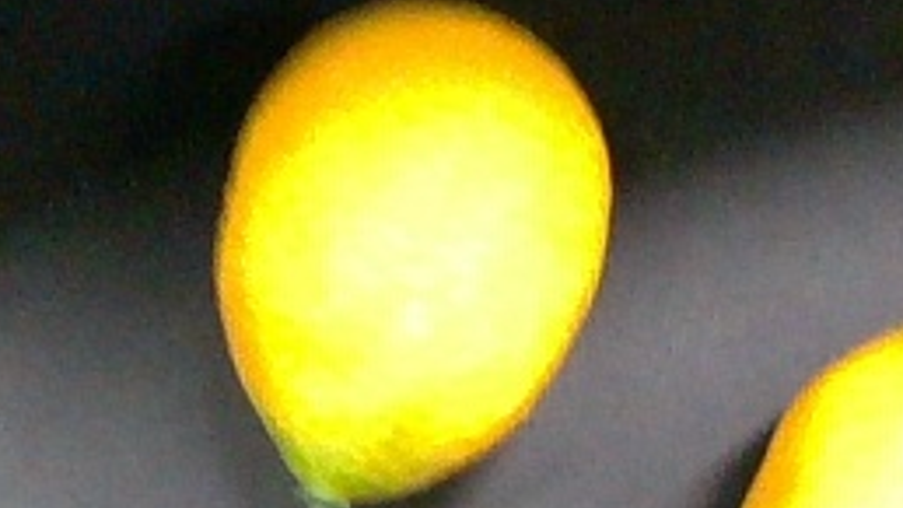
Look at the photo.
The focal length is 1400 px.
[request] Does one of the lemons measure wider than 1.8 in across? (Y/N)
[reply] Y.
[request] Need depth of the lemons from the camera.
[reply] 8.0 in.
